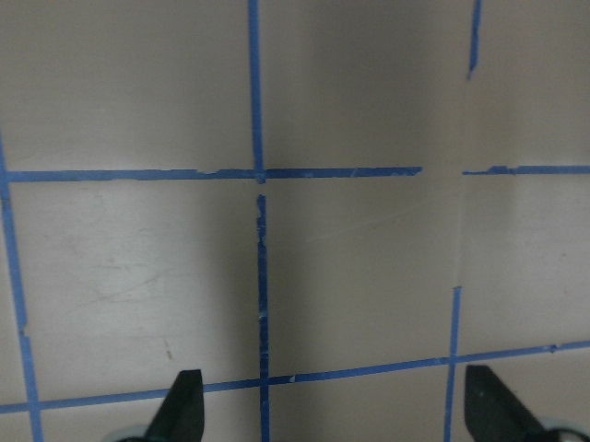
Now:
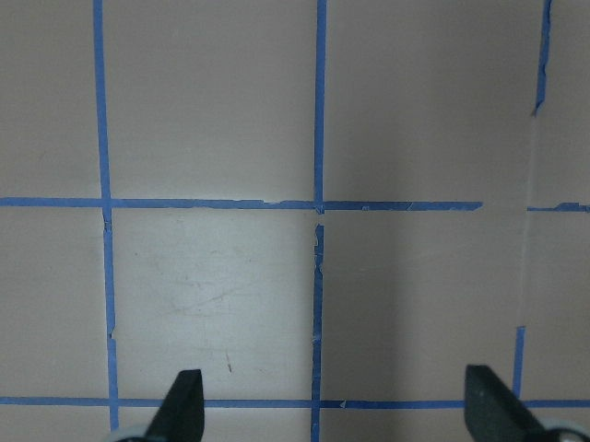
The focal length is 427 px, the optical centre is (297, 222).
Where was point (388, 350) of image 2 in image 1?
[334, 320]
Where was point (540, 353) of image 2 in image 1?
[474, 309]
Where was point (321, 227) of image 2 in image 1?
[262, 198]
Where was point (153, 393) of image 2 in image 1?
[81, 391]
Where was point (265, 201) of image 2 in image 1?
[198, 170]
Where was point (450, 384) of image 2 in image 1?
[394, 348]
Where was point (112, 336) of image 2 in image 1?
[24, 333]
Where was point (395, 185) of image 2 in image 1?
[338, 151]
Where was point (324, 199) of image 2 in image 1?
[265, 167]
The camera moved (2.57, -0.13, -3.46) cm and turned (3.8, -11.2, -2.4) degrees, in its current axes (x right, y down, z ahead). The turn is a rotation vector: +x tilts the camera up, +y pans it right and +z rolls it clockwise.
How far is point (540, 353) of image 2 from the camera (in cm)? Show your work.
In image 1: (474, 309)
Lens distortion: small
Corrected for the turn = (474, 309) rotated by (-3.8, 11.2, 2.4) degrees = (581, 361)
Parallax in x = 581 − 540 = 41 px
Pixels from centre = 581 − 297 = 284 px
Depth = (focal length × move right − pixels from centre × move ahead) / parallax = (427 × 2.57 − 284 × (-3.46)) / 41 = (1097.39 − (-982.64)) / 41 = 2080.03 / 41 = 50.7 cm
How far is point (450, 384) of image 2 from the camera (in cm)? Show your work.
In image 1: (394, 348)
Lens distortion: small
Corrected for the turn = (394, 348) rotated by (-3.8, 11.2, 2.4) degrees = (484, 395)
Parallax in x = 484 − 450 = 34 px
Pixels from centre = 484 − 297 = 187 px
Depth = (focal length × move right − pixels from centre × move ahead) / parallax = (427 × 2.57 − 187 × (-3.46)) / 34 = (1097.39 − (-647.02)) / 34 = 1744.41 / 34 = 51.3 cm
